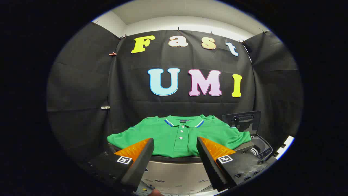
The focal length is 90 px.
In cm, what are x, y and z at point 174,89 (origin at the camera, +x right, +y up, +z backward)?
(-2.3, 11.4, -84.7)

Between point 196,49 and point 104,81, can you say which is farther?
point 196,49

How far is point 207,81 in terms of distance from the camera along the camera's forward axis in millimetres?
848

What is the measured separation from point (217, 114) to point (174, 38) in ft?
3.673

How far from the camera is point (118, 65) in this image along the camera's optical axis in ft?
2.492

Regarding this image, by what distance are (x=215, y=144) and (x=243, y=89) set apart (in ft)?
3.643

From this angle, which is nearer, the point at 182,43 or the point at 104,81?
the point at 104,81

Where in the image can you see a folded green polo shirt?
(176,136)

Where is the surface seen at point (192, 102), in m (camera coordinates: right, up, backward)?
(0.159, -0.035, -0.874)

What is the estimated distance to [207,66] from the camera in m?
0.830

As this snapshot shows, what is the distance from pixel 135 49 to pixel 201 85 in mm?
891

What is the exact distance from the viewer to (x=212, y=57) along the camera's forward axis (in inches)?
32.27

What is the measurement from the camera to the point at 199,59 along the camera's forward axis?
822 millimetres

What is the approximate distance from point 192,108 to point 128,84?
73.3 cm

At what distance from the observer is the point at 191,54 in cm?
81.7

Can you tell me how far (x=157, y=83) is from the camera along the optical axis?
83.6 centimetres

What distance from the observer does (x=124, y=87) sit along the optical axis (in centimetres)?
80.7
